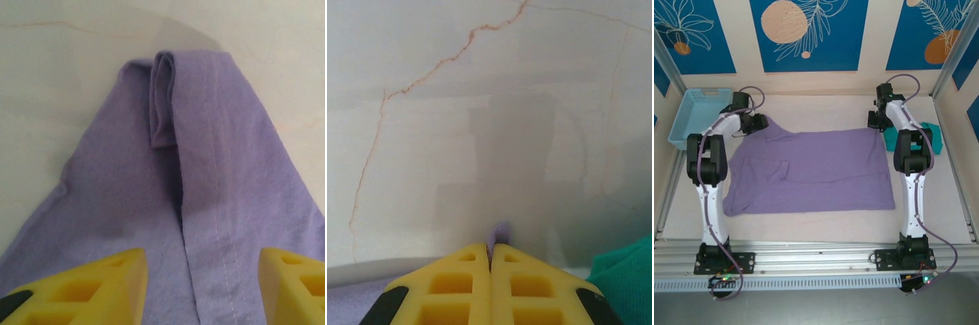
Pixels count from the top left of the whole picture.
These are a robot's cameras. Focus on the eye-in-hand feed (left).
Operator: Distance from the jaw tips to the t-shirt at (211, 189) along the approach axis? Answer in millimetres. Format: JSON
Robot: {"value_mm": 36}
